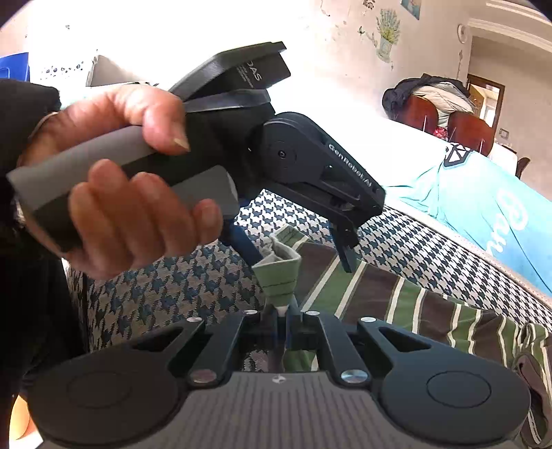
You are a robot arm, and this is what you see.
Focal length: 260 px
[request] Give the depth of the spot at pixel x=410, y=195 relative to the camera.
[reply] Approximately 417 mm.
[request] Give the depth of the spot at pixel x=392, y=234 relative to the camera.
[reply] Approximately 333 mm.
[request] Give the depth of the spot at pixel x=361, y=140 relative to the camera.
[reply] Approximately 479 mm.
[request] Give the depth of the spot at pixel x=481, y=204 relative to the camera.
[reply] Approximately 334 mm.
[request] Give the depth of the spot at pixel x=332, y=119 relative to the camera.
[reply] Approximately 521 mm.
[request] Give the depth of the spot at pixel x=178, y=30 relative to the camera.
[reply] Approximately 769 mm.
